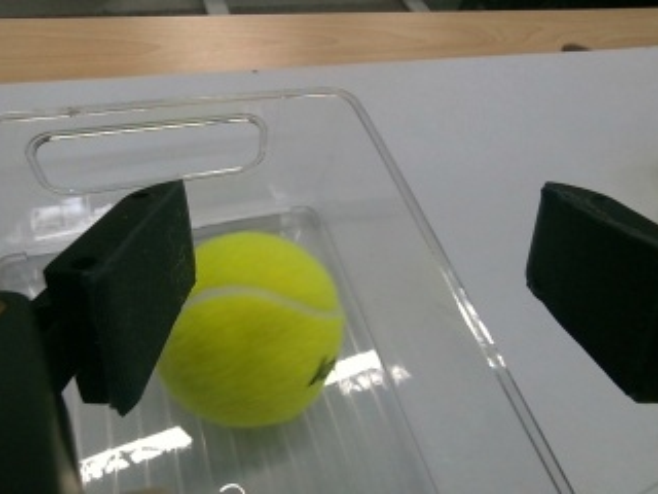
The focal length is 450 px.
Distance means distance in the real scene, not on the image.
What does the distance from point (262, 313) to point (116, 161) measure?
142 mm

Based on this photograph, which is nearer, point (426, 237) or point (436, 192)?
point (426, 237)

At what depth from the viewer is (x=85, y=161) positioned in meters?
0.214

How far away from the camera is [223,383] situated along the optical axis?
0.431ft

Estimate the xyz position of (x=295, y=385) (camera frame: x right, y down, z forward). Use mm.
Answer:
(-11, 43, 139)

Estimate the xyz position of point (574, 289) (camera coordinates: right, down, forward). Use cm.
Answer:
(4.9, 0.8, 8.9)

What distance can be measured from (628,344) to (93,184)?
210mm

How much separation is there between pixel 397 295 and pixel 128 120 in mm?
140

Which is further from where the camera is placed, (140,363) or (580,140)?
(580,140)

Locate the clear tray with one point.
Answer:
[432,278]

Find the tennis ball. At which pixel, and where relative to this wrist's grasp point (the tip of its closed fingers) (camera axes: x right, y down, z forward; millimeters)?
(258,332), offset (-26, 30, 23)

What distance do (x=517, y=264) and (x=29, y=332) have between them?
0.780 ft

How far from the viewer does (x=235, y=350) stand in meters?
0.130

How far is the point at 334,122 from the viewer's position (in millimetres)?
194

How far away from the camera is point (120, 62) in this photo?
31.4 centimetres

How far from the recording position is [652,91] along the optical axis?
15.54 inches

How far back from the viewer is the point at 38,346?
61mm

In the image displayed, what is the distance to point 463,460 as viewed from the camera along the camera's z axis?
0.184 meters

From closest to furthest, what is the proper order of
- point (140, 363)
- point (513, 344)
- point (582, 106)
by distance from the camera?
point (140, 363), point (513, 344), point (582, 106)
